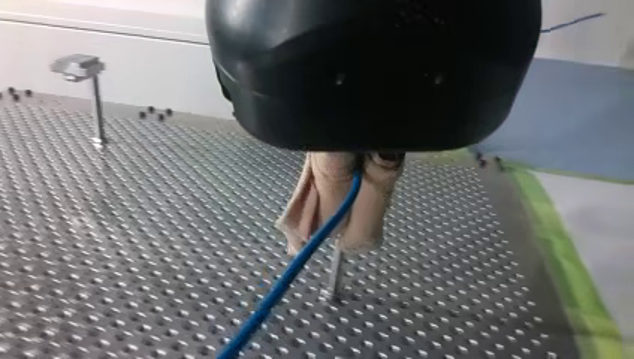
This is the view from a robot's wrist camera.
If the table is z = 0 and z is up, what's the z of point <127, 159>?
0.0 centimetres
